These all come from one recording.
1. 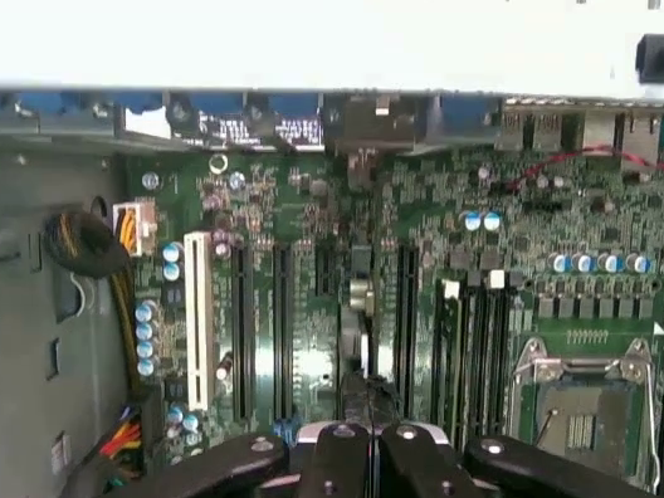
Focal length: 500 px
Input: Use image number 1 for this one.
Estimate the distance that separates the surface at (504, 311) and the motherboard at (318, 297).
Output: approximately 94 millimetres
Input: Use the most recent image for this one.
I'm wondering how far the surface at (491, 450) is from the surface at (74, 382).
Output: approximately 177 millimetres
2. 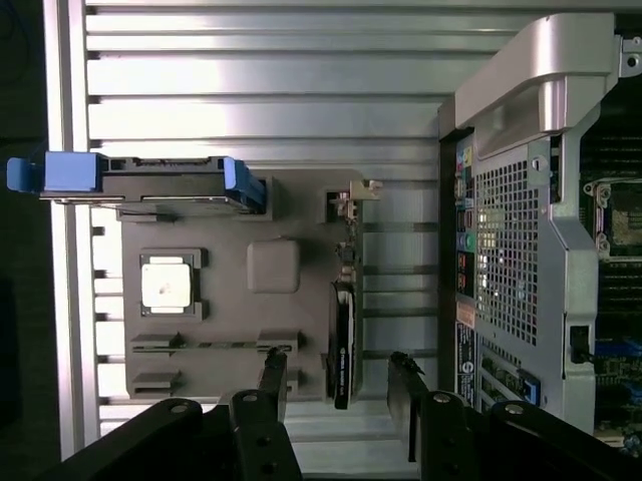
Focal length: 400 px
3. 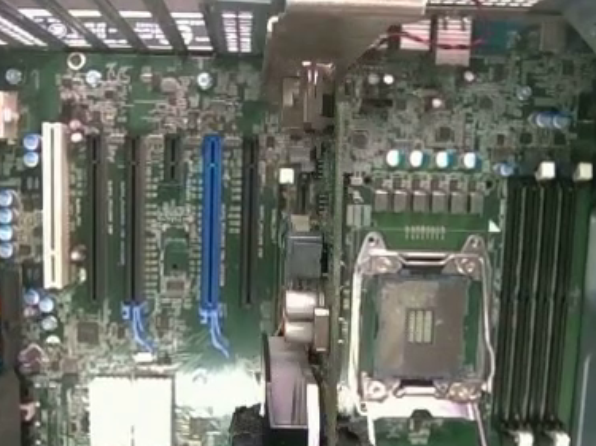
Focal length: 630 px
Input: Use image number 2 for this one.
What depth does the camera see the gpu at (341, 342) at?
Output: approximately 287 millimetres
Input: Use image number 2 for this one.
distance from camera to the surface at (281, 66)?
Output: approximately 360 millimetres
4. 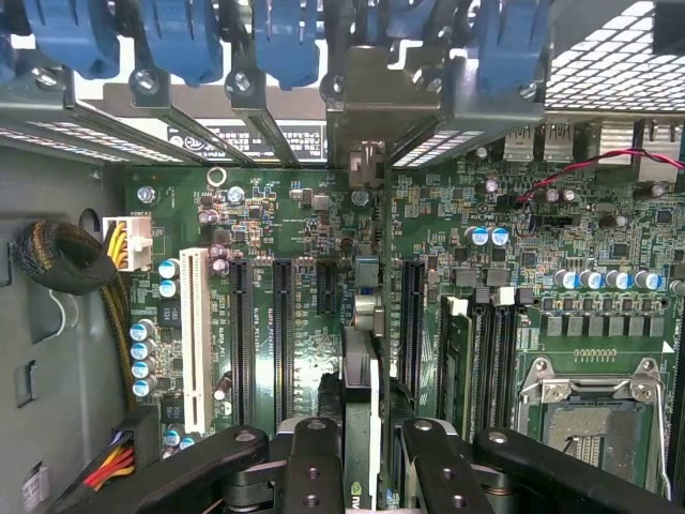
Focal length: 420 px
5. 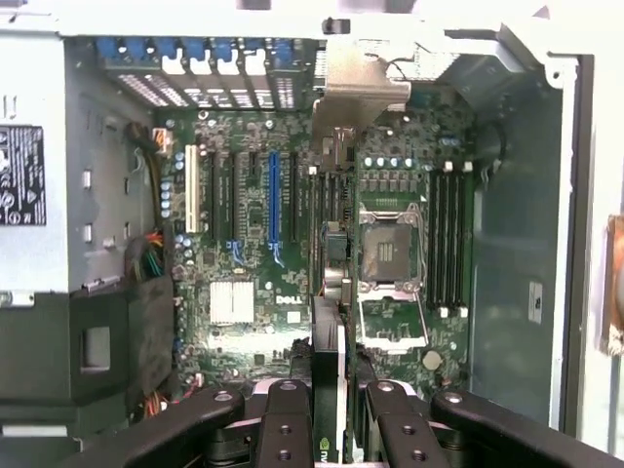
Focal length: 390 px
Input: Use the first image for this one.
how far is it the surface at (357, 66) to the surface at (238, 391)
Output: approximately 202 millimetres
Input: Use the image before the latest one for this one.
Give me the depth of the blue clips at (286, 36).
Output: approximately 76 millimetres
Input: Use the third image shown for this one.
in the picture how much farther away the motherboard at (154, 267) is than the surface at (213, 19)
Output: approximately 82 millimetres
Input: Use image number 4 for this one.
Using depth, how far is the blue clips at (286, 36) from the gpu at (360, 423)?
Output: approximately 107 millimetres
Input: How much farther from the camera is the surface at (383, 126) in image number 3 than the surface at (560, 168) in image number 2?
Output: 125 millimetres
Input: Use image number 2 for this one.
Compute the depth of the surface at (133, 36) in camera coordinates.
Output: approximately 359 millimetres
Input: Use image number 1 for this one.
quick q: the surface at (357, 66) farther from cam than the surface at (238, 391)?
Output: no
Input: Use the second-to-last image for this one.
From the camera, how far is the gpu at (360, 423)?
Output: approximately 130 millimetres
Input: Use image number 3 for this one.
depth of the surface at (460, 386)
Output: approximately 348 millimetres
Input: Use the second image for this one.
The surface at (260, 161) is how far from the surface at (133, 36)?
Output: approximately 164 millimetres
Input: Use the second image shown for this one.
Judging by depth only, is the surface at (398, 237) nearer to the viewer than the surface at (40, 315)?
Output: yes
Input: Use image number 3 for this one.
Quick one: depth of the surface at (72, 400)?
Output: approximately 337 millimetres
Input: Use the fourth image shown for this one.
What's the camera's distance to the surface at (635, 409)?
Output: approximately 214 millimetres
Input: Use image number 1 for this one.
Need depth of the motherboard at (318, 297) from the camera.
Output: approximately 249 millimetres
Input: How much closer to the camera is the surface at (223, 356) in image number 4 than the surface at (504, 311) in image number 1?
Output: 42 millimetres
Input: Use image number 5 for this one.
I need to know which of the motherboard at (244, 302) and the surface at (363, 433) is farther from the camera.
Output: the motherboard at (244, 302)
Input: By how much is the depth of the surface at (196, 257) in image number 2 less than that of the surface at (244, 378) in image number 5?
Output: 54 millimetres
